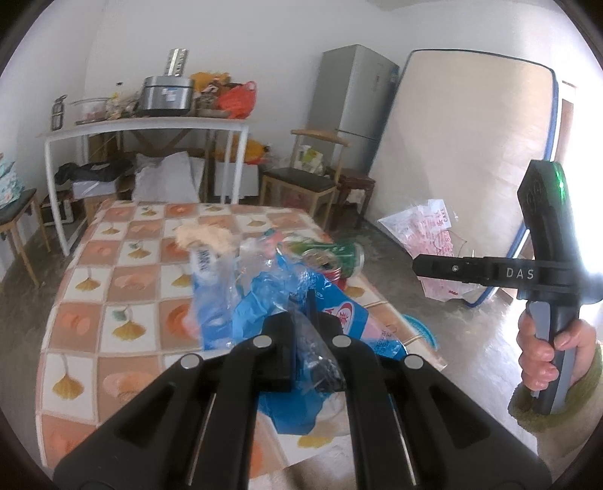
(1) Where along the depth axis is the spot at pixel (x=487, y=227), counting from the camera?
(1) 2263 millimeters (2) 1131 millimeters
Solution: (2)
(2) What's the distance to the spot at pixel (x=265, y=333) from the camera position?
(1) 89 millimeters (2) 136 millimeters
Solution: (1)
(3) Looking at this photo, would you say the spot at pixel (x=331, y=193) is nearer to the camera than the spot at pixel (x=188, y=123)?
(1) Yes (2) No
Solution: (2)
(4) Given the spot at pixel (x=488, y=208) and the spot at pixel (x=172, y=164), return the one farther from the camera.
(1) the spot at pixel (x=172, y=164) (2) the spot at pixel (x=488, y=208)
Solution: (1)
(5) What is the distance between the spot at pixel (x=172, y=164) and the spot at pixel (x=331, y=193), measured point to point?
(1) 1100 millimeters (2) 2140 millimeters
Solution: (1)
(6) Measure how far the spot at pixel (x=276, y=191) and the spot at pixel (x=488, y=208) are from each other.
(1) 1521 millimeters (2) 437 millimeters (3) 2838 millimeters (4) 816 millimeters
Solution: (1)
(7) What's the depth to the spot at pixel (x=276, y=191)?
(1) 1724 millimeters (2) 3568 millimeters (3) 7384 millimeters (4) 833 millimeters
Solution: (1)
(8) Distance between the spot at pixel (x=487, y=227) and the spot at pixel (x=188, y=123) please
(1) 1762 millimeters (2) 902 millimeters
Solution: (1)
